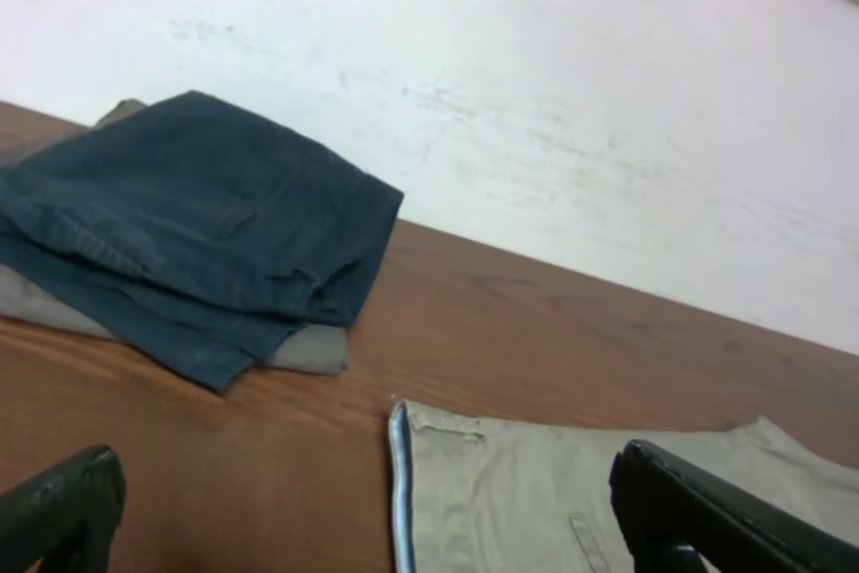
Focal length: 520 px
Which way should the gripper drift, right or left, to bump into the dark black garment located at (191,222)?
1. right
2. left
2
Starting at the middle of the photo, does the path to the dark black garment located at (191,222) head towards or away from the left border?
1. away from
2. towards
2
